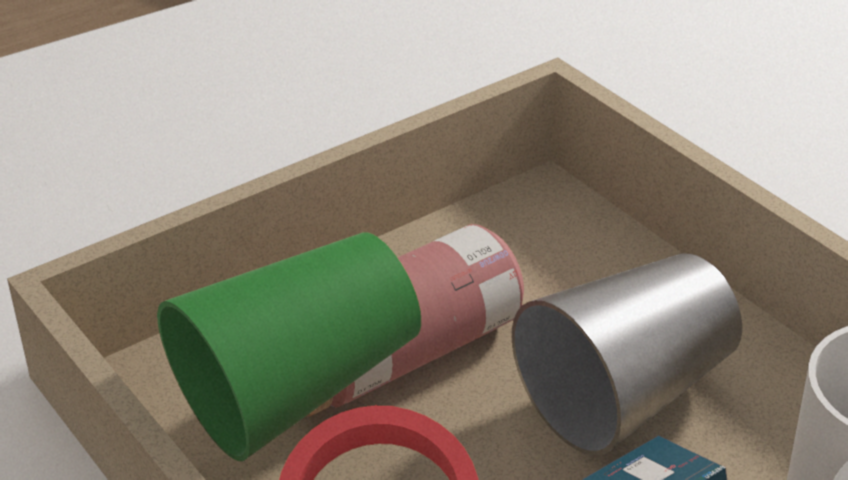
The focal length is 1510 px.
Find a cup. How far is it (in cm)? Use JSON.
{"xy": [286, 338], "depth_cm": 73.4}
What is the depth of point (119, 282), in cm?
87.5
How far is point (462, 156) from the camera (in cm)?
99.8
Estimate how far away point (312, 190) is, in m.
0.931
